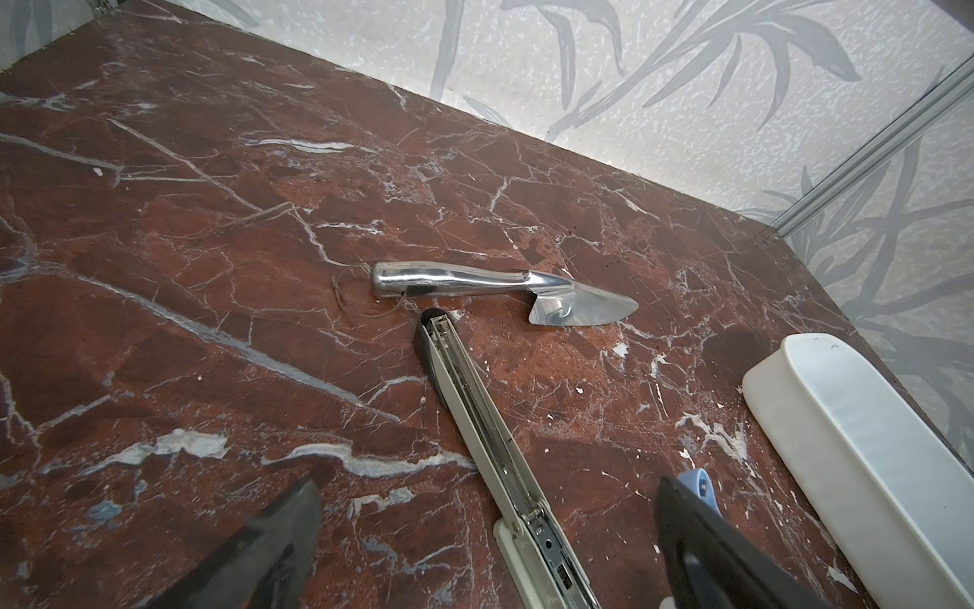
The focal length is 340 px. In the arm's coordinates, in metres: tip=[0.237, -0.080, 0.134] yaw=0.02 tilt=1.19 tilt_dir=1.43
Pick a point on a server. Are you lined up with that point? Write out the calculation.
Server: at (475, 282)
Spot straight below the gripper: (395, 555)
Offset right in the picture ≈ 0.034 m
Offset up in the picture ≈ 0.176 m
Picture right, in the arm's axes = (cos(yaw), sin(yaw)) = (cos(0.02), sin(0.02)) = (1.000, 0.020)
Picture up, in the arm's axes = (-sin(yaw), cos(yaw)) = (-0.020, 1.000)
Move = offset right * picture right + offset up * picture up = 0.034 * (1.000, 0.020) + 0.176 * (-0.020, 1.000) = (0.030, 0.177) m
Target = tip + move = (0.237, -0.080) + (0.030, 0.177) = (0.267, 0.097) m
Distance to move = sqrt(0.030^2 + 0.177^2) = 0.180 m
Lined up (within 0.02 m)? 0.180 >= 0.02, so no
